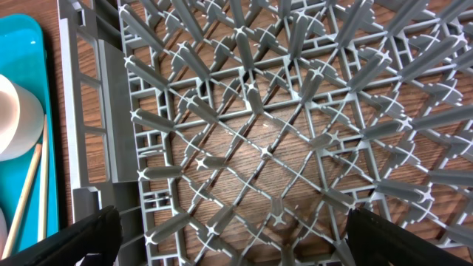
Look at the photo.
- In which direction, right or left, would the teal tray seen at (22, 44) travel across the frame if it were brought toward the middle?
- Right.
- In a sideways sweep starting at the far right edge of the camera view, does the gripper line up with the small white cup seen at (22, 114) before or after its current spot?
- After.
